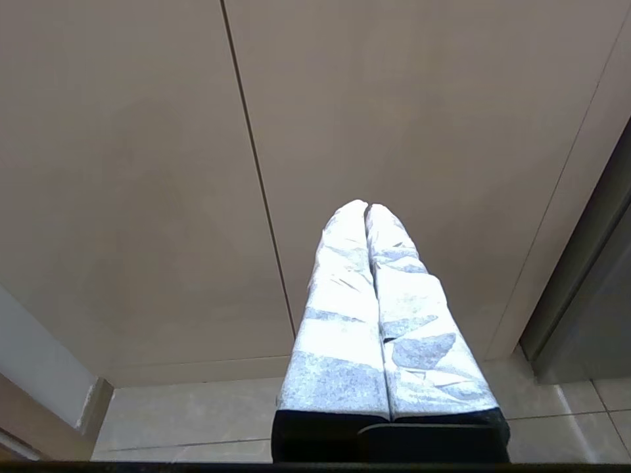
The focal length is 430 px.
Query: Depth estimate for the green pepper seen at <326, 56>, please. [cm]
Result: I don't see any green pepper in this image.
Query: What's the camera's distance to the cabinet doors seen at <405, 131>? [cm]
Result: ~59.9cm.
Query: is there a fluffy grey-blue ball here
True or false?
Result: False.
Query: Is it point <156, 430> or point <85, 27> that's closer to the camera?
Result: Point <85, 27>.
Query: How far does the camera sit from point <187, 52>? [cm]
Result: ~51.0cm.
